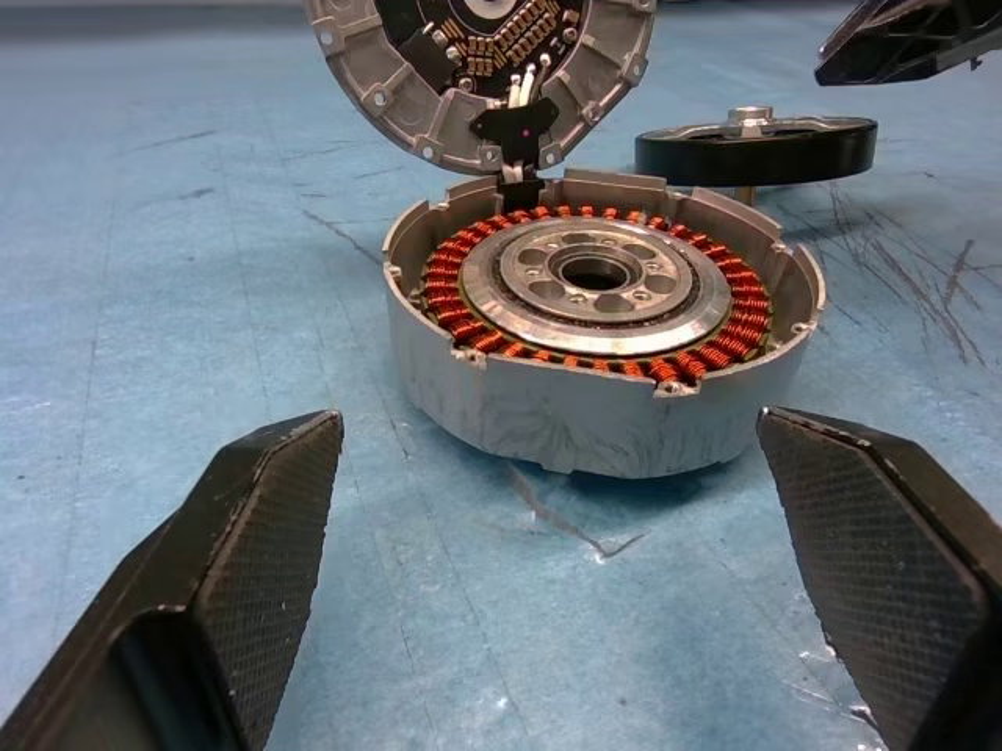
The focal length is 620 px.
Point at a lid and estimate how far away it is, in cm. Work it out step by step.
Pixel: (423, 66)
Edge pixels: (342, 86), (631, 86)
Apparent span = 631 - 342 = 289 px
True span ≈ 7.8 cm
Distance from the camera = focal length · true span / apparent span = 620 · 7.8 / 289 = 16.7 cm
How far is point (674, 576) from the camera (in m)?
0.112
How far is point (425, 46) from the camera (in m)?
0.154
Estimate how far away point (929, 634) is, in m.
0.063
